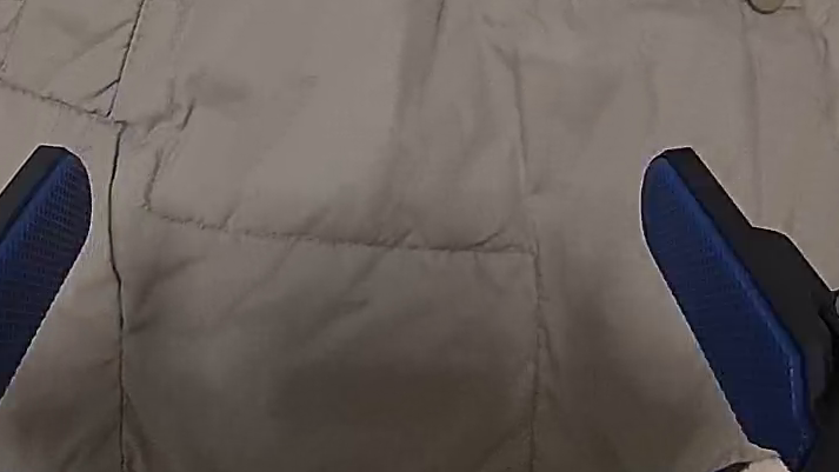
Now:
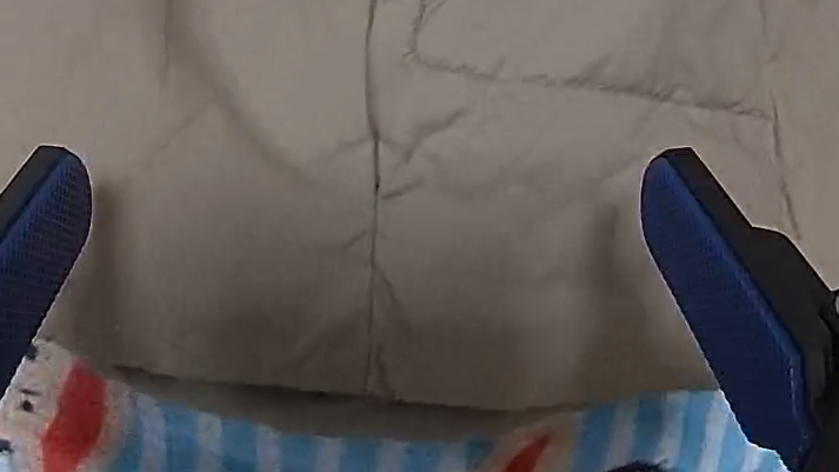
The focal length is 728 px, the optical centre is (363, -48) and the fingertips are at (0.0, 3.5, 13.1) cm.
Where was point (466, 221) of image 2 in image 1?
[196, 356]
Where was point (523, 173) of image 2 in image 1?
[246, 316]
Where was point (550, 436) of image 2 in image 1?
out of view
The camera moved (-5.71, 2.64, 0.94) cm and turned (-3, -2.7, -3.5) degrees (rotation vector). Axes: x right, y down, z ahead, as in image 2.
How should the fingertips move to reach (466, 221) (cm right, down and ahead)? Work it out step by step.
Same point in image 1: (196, 356)
Lens distortion: too large to triangulate
Estimated depth ~ 14.0 cm
Right of the camera ~ 2.1 cm
Down from the camera ~ 5.5 cm
From the fingertips = (right, down, depth) - fingertips = (2.1, 5.5, 14.0) - (0.0, 3.5, 13.1) = (2.1, 2.0, 0.9) cm
Between the fingers? no
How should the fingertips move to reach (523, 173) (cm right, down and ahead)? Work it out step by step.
Same point in image 1: (246, 316)
Lens distortion: too large to triangulate
Estimated depth ~ 14.4 cm
Right of the camera ~ 3.3 cm
Down from the camera ~ 4.6 cm
From the fingertips = (right, down, depth) - fingertips = (3.3, 4.6, 14.4) - (0.0, 3.5, 13.1) = (3.3, 1.1, 1.3) cm
Between the fingers? maybe
